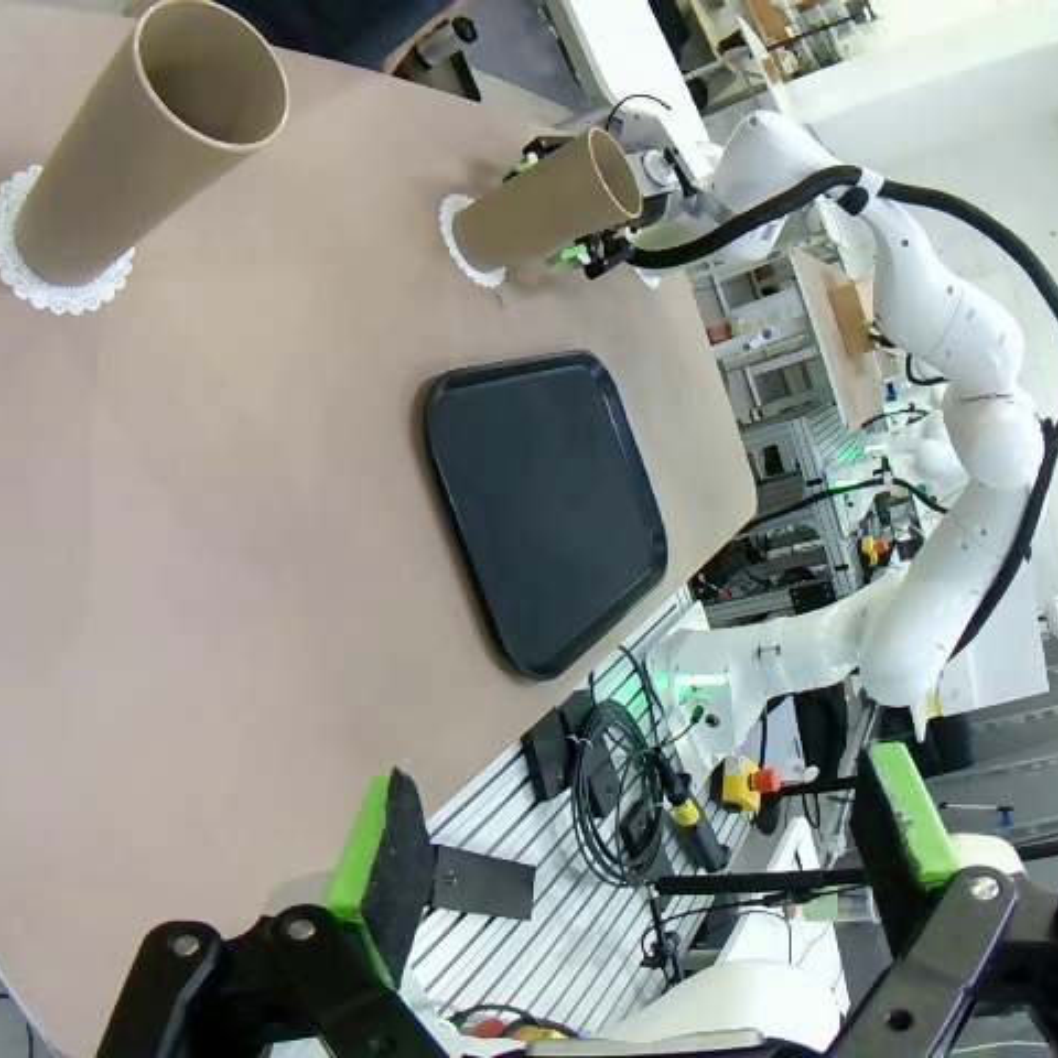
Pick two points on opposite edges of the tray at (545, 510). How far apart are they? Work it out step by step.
True span ≈ 26.7 cm
Edge pixels: (500, 365), (597, 639)
Span in the image = √((597 - 500)² + (639 - 365)²) = 291 px
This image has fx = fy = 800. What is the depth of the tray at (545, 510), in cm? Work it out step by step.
Depth = focal length · true span / span in the image = 800 · 26.7 / 291 = 73.4 cm
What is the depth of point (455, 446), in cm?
62.8
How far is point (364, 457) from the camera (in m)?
0.542
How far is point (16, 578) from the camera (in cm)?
31.5
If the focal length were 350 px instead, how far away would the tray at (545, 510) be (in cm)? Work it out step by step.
Depth = focal length · true span / span in the image = 350 · 26.7 / 291 = 32.1 cm
